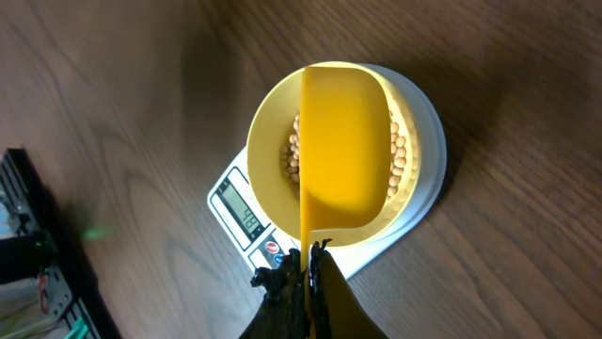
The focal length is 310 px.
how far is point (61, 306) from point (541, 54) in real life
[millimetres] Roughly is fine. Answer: Approximately 610 mm.
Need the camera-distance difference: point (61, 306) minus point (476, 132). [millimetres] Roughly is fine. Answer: Approximately 194 mm.
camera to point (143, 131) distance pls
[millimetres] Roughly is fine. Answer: Approximately 390 mm.
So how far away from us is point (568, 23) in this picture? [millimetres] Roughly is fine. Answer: Approximately 207 mm.
